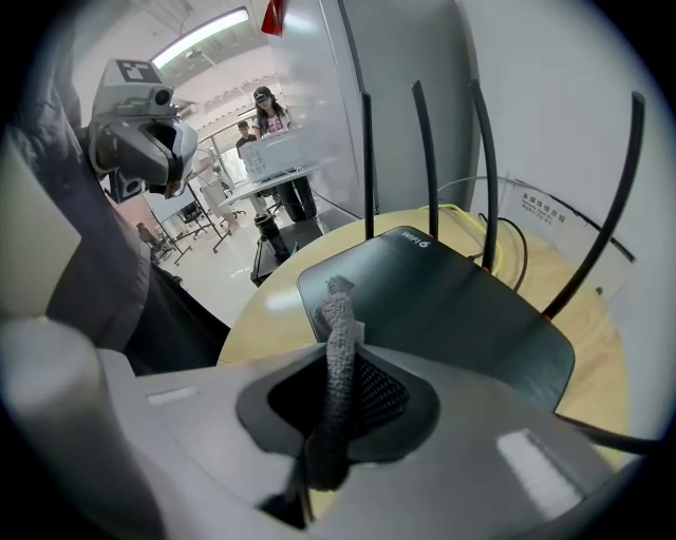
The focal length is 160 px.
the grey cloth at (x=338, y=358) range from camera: 9cm
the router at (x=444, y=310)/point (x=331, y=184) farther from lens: Point (x=331, y=184)
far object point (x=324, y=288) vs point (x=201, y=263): Point (x=201, y=263)
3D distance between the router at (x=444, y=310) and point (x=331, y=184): 52cm
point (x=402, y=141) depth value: 33cm
